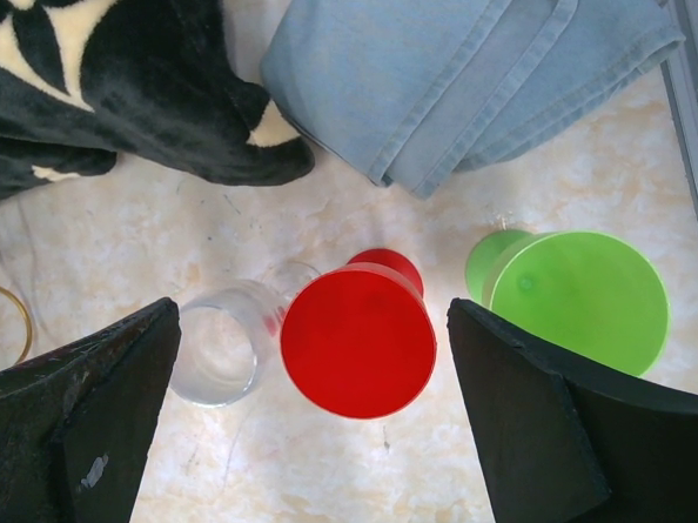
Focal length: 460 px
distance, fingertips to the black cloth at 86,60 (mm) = 244
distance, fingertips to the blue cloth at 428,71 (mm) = 266
